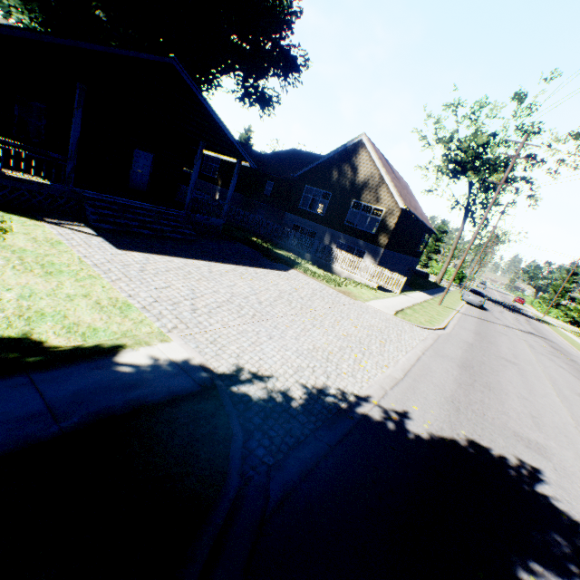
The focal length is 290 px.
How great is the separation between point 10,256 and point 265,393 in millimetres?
6619

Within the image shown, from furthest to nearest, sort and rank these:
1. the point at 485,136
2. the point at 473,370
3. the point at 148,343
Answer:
the point at 485,136, the point at 473,370, the point at 148,343

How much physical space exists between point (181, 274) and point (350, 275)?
15.0 metres

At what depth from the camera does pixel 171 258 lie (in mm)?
10336

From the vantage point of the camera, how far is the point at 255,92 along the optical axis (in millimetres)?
35344

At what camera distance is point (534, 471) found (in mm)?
5531

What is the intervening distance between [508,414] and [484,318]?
19231mm

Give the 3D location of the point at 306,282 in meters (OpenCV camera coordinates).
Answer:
(0.82, -0.38, 14.13)

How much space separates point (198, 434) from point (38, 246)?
24.0 ft

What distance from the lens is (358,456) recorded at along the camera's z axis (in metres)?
4.33

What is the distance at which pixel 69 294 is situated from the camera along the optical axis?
5891mm

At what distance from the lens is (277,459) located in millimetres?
3791

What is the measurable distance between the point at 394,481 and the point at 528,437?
16.3 feet

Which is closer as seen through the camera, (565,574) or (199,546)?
(199,546)

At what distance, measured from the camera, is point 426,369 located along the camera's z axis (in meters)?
8.61

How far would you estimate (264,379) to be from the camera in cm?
529

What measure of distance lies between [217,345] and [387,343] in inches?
235

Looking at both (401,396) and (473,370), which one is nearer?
(401,396)

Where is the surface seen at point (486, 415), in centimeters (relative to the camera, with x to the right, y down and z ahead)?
(480, 307, 710)

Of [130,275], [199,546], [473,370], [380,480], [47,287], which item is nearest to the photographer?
[199,546]

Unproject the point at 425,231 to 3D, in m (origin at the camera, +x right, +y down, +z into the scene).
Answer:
(14.67, -6.33, 31.41)

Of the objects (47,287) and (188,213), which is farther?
(188,213)

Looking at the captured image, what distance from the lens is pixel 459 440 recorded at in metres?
5.64
